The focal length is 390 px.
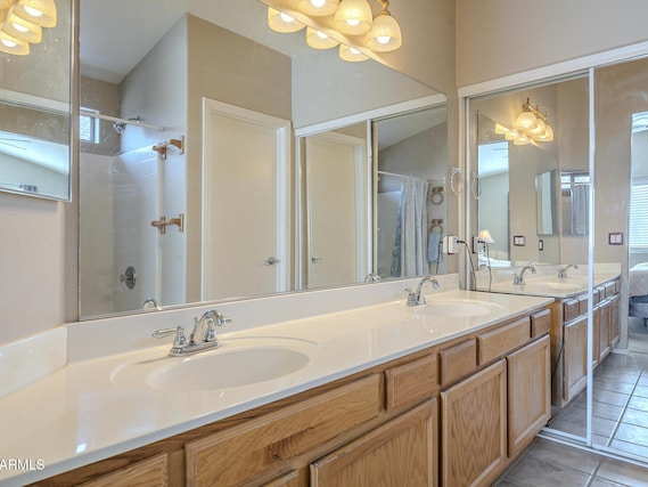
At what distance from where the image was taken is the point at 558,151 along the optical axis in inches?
90.7

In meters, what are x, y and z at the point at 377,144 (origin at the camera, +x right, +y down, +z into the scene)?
(0.28, -0.52, 2.06)

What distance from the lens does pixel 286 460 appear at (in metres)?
0.87

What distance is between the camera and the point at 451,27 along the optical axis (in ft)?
8.37

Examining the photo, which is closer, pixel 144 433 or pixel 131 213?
pixel 144 433

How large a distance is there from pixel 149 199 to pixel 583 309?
2.30 meters

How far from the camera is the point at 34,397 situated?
786mm

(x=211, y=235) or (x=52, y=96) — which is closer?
(x=52, y=96)

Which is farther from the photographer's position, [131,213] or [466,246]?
[466,246]

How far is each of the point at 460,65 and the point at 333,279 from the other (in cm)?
179

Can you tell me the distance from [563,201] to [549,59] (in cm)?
81

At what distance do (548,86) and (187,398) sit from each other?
8.28 ft

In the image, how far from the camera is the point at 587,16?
2086mm

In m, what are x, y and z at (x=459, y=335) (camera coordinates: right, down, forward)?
(0.49, 0.33, 1.42)

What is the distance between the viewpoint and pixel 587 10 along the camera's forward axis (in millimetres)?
2084

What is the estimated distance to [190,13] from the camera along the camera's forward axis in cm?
132

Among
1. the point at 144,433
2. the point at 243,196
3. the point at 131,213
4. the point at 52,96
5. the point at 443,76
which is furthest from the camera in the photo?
the point at 443,76

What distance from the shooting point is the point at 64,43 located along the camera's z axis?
3.33ft

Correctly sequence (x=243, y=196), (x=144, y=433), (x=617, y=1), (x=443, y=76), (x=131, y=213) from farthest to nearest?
(x=443, y=76), (x=617, y=1), (x=243, y=196), (x=131, y=213), (x=144, y=433)

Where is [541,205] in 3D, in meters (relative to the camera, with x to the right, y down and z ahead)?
(1.35, -0.23, 2.41)

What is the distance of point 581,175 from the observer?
2210mm

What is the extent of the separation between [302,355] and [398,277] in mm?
1112

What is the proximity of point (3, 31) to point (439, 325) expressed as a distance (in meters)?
1.51
